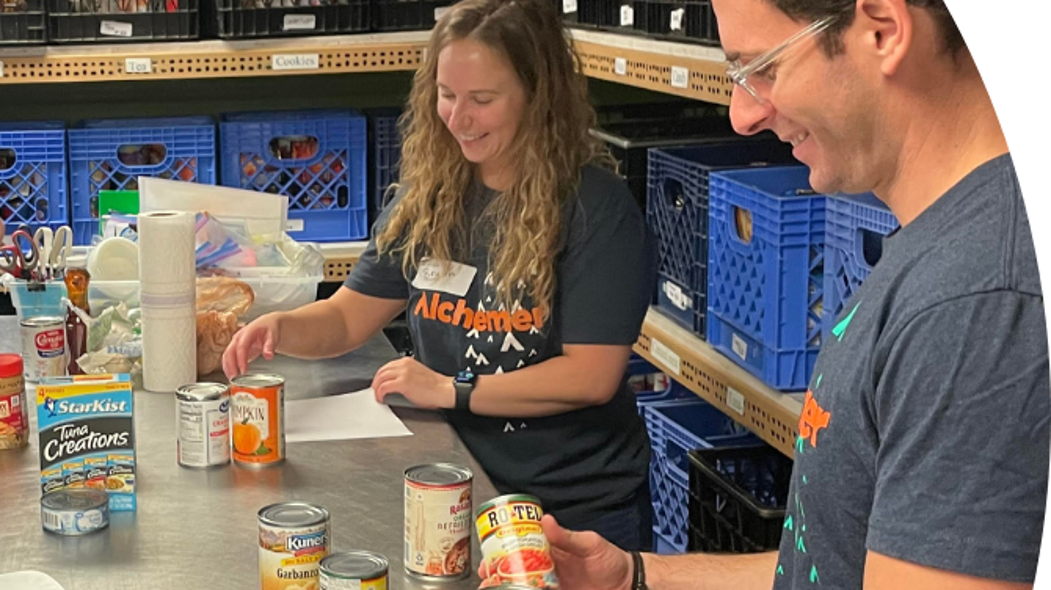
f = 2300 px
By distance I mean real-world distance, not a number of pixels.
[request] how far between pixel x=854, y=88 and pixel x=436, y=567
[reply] Approximately 0.78 meters.
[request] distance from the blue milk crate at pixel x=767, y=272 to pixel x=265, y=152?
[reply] Approximately 1.42 meters.
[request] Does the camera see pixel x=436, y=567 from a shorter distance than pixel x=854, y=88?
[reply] No.
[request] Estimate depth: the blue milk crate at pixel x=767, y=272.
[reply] Approximately 3.51 meters.
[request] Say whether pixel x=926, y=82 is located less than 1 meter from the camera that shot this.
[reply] No.
